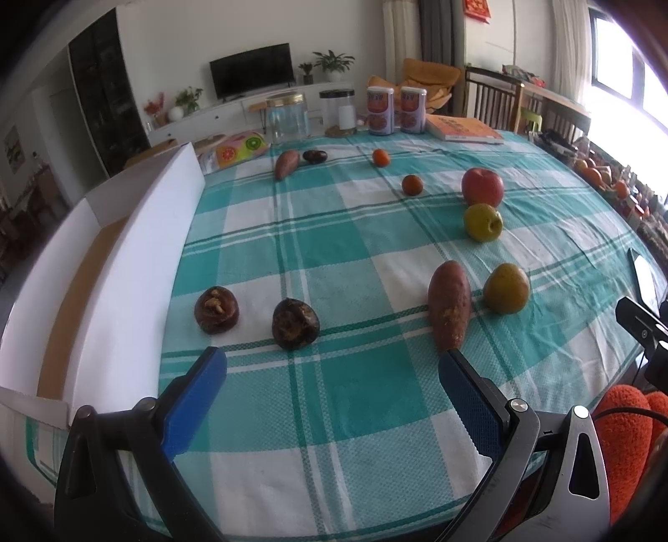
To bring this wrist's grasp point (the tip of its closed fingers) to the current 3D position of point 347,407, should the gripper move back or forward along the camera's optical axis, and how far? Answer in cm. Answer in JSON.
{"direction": "forward", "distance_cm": 4.8}

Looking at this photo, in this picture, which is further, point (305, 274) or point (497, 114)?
point (497, 114)

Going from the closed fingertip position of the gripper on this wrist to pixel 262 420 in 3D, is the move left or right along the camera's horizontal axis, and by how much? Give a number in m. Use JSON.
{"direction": "left", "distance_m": 0.053}

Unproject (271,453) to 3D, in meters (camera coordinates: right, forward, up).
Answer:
(-0.045, 0.157, -0.134)

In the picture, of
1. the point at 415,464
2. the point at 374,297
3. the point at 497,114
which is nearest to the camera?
the point at 415,464

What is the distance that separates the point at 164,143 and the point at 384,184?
9.082 ft

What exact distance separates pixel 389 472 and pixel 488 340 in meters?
0.14

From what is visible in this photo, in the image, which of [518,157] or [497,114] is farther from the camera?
[497,114]

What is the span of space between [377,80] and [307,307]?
86.44 inches

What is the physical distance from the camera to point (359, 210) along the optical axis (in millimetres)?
340

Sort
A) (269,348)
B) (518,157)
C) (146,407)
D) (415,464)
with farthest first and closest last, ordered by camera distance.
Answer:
(518,157)
(269,348)
(415,464)
(146,407)

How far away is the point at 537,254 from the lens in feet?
0.86

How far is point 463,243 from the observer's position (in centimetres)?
28.2

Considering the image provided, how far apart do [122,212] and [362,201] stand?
50.6cm

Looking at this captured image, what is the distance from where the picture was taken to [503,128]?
1.55 meters

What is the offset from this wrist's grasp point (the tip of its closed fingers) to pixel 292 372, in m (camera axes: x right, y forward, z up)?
(-0.032, 0.072, -0.045)

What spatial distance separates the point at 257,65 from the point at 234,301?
9.520ft

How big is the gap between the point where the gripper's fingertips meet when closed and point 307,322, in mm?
77

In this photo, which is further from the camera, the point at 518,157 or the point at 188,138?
the point at 188,138

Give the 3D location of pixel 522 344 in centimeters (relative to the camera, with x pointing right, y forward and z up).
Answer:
(18.2, 18.8, -6.5)

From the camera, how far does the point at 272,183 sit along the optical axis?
41.7cm

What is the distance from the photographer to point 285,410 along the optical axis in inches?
7.13

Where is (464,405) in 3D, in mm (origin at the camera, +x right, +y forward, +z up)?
(52, 82, -51)

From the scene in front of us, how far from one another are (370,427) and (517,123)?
90.43 inches

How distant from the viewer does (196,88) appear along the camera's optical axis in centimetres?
196.4

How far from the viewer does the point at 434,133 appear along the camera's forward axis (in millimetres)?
538

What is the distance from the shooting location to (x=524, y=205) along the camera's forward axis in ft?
1.09
